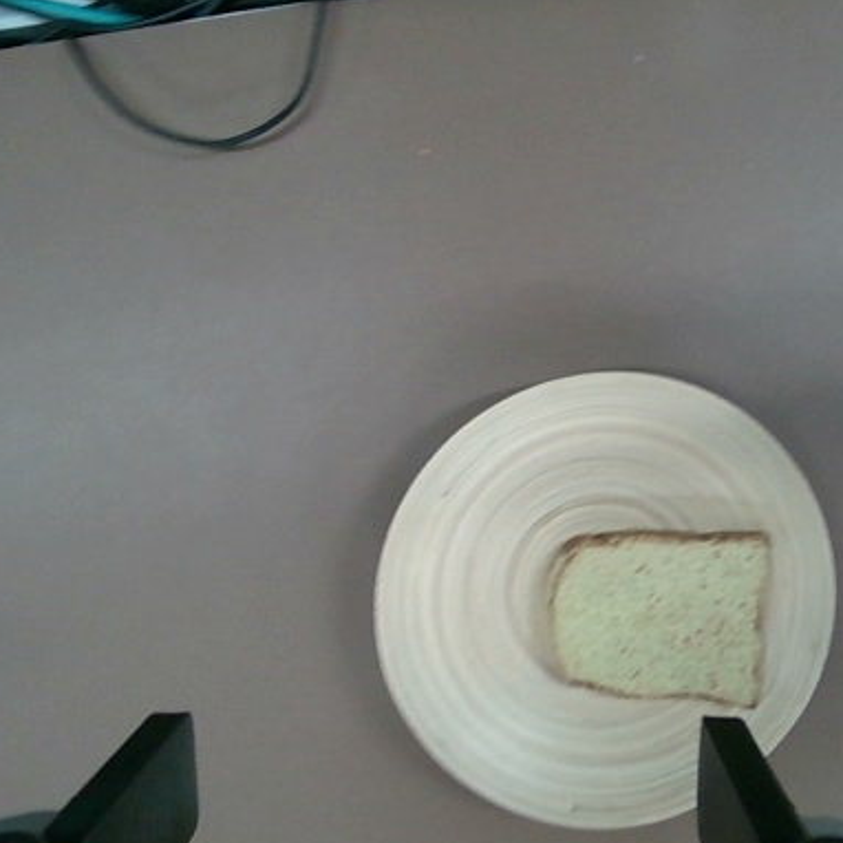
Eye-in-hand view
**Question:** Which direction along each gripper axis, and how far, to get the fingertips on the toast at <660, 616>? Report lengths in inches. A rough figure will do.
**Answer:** In the end effector's own frame, reaching the toast at <660, 616> takes a move of 5 in right, 3 in down and 16 in forward.

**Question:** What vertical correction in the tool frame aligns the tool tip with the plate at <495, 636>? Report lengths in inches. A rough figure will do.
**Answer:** The gripper's vertical error to the plate at <495, 636>, expressed in its own frame, is 4 in down.

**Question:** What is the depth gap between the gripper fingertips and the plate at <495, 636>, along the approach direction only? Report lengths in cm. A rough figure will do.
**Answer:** Counting only the direction the gripper points, the plate at <495, 636> is ahead of the jaw tips by 40 cm.

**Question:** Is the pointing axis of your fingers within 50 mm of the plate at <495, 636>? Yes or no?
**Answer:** No.

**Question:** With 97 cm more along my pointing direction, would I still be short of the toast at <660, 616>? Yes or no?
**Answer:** No.

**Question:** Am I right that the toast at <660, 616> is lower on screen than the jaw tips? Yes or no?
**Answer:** No.

